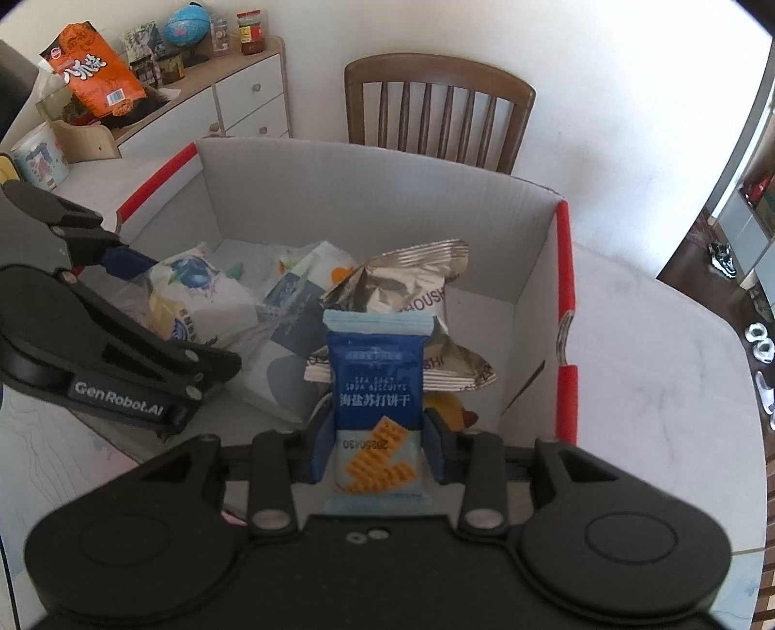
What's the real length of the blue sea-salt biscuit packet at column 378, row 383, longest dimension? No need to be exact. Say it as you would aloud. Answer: seven centimetres
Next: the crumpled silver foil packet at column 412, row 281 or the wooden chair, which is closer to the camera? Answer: the crumpled silver foil packet
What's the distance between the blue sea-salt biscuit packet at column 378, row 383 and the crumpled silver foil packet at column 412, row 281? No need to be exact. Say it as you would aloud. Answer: six centimetres
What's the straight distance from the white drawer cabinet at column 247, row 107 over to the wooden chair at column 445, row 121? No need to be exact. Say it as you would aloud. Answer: fifty-two centimetres
